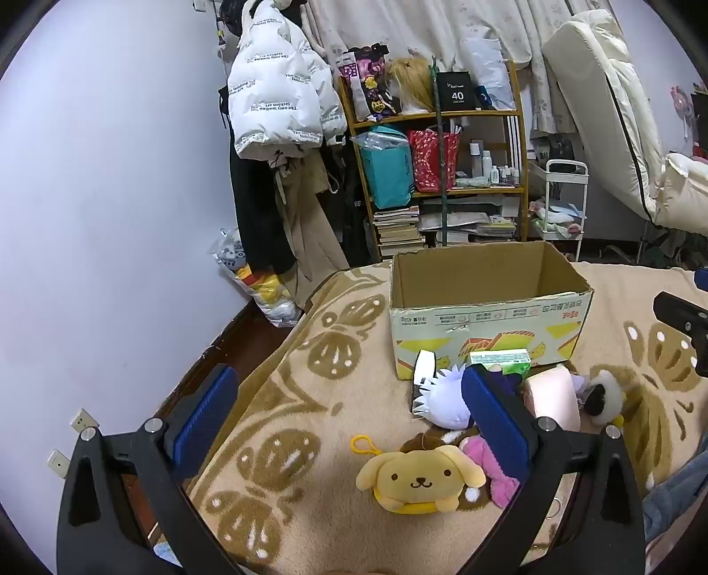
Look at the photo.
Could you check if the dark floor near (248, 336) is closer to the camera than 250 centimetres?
yes
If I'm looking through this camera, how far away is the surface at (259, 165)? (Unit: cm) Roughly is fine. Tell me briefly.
88 centimetres or so.
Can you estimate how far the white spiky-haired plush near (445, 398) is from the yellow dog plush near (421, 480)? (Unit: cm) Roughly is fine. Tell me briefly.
Roughly 8 centimetres in a straight line.
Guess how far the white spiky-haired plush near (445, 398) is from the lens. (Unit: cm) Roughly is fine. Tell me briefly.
23 centimetres from the camera.
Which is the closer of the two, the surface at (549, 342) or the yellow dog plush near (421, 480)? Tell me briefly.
The closer one is the yellow dog plush near (421, 480).
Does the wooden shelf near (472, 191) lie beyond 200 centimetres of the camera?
no
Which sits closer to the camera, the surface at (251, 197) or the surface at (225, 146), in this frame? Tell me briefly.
The surface at (251, 197) is closest.
